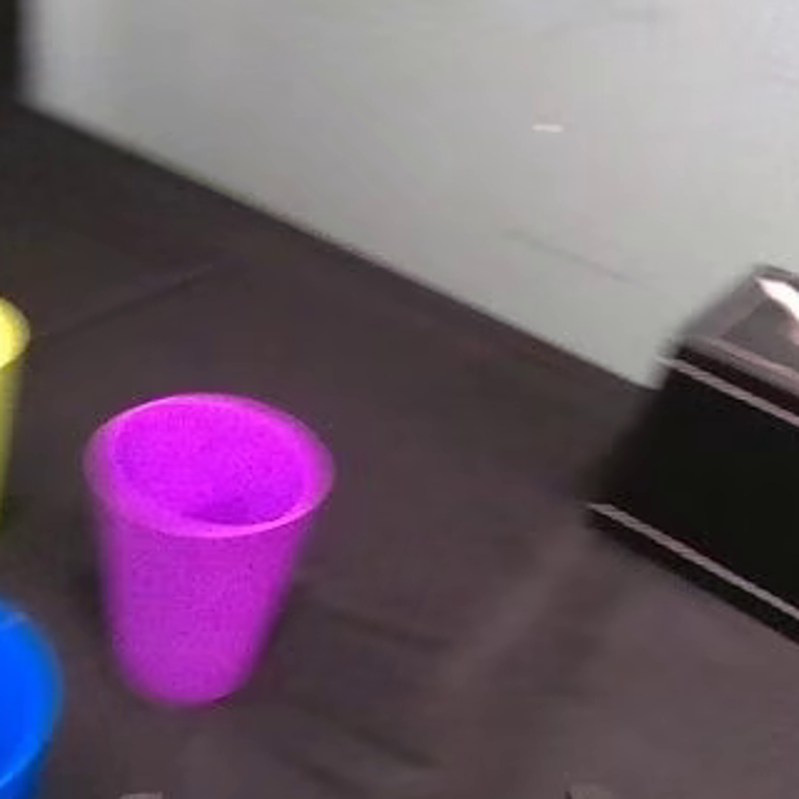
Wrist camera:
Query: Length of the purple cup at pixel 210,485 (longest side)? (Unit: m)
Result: Around 0.095 m
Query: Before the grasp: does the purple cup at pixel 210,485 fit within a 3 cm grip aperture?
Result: No
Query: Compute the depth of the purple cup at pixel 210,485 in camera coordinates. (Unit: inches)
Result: Around 12.5 in
